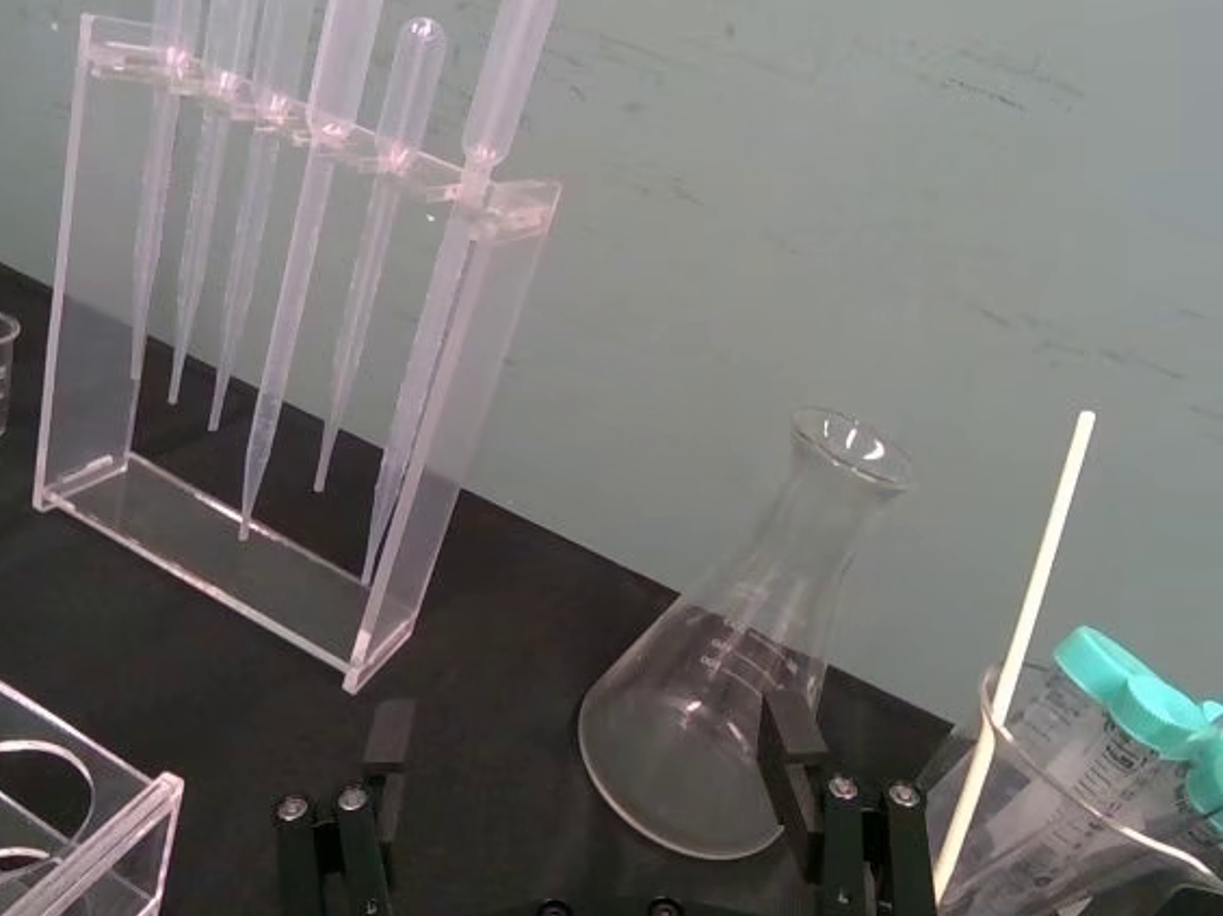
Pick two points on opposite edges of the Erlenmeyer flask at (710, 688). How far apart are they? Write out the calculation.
Actual span ≈ 15.6 cm
Edges: (653, 839), (816, 410)
Span in the image = √((816 − 653)² + (839 − 410)²) = 459 px
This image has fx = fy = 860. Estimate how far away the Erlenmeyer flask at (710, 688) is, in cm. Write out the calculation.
Depth = focal length × actual span / span in the image = 860 × 15.6 / 459 = 29.2 cm
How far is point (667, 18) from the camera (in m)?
0.593
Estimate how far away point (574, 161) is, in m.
0.646
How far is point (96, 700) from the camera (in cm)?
27.3
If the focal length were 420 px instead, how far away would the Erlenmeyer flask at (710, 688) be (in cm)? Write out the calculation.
Depth = focal length × actual span / span in the image = 420 × 15.6 / 459 = 14.3 cm
